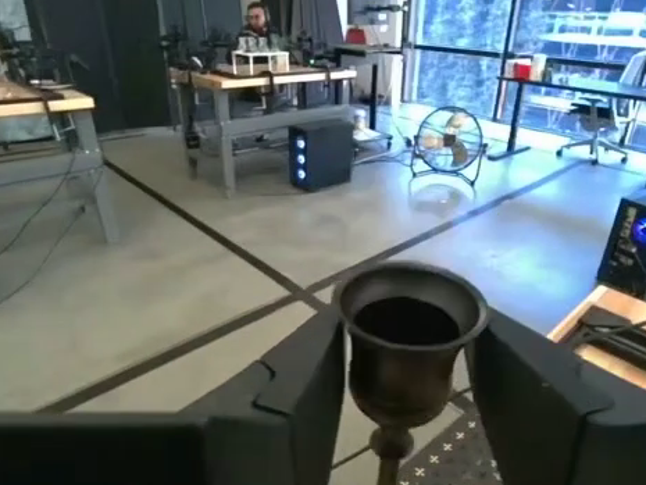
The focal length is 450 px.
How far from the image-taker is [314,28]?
4561 mm

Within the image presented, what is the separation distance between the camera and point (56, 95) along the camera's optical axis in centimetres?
267.1

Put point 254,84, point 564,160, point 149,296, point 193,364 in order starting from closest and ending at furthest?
point 193,364 → point 149,296 → point 254,84 → point 564,160

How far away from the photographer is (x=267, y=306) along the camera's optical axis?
7.809 ft

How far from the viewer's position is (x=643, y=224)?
219.1cm

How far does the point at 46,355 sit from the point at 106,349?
237mm

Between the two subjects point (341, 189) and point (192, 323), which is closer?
point (192, 323)

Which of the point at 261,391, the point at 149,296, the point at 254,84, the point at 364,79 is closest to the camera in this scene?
the point at 261,391

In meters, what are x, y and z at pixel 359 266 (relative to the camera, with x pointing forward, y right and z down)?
(2.744, 0.225, 0.144)

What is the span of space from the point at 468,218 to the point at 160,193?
252.5 centimetres

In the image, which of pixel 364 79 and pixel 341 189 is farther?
pixel 364 79

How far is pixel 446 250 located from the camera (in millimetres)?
2909

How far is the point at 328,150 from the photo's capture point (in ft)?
12.962

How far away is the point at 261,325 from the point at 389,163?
9.436 feet

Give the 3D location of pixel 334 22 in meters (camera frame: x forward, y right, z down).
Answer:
(4.668, 0.122, -2.267)

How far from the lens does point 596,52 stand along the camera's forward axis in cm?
436.9

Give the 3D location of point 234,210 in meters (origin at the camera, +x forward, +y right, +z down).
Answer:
(3.553, -0.675, -0.246)

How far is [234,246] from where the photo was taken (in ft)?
9.865

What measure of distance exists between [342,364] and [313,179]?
153.72 inches

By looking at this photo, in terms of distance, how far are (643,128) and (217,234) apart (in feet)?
13.862

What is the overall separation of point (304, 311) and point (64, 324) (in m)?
1.140

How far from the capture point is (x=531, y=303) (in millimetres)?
2331

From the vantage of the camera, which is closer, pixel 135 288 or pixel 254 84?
pixel 135 288
